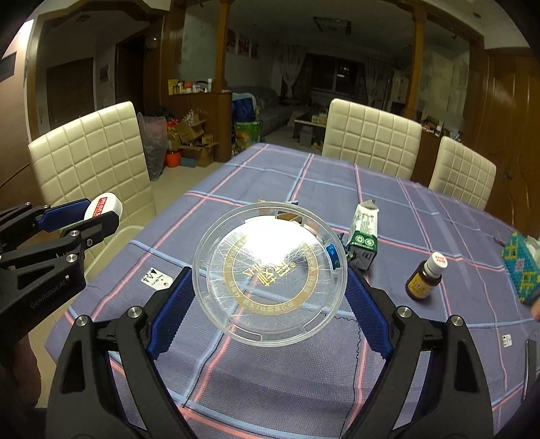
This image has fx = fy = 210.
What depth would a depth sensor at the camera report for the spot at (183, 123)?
roughly 2.06 m
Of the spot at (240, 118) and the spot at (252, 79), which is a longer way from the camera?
the spot at (252, 79)
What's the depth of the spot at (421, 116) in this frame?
roughly 1.82 m
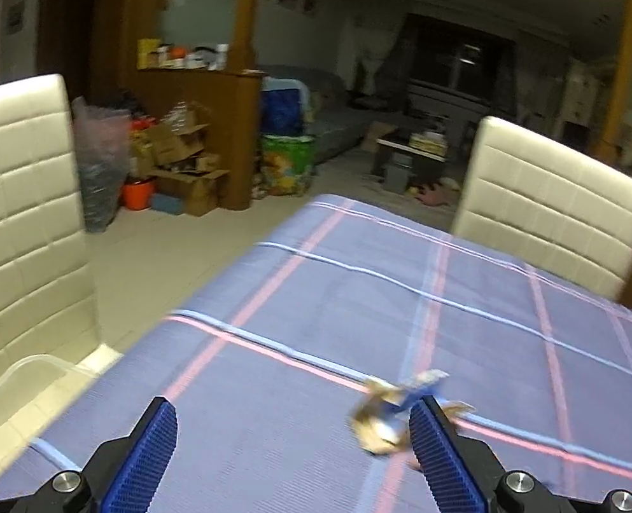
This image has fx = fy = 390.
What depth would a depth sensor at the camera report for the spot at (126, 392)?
roughly 0.24 m
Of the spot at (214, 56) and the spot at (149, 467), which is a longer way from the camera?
the spot at (214, 56)
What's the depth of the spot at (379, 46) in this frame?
roughly 5.36 m
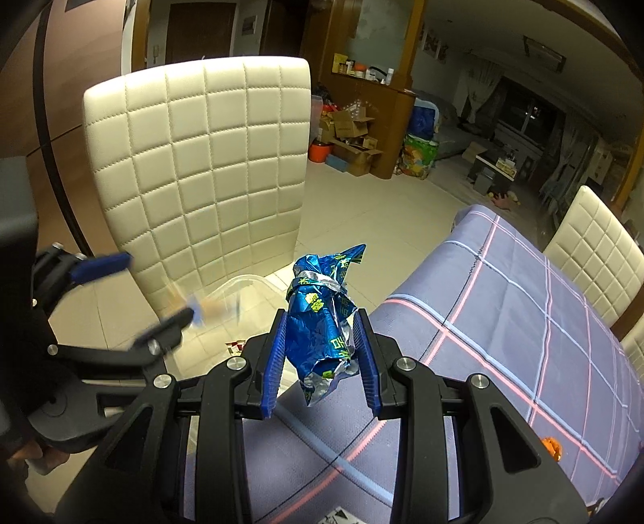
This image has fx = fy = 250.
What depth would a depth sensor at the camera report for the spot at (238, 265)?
roughly 0.54 m
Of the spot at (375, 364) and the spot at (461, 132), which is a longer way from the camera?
the spot at (461, 132)
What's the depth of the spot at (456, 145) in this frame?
roughly 3.22 m
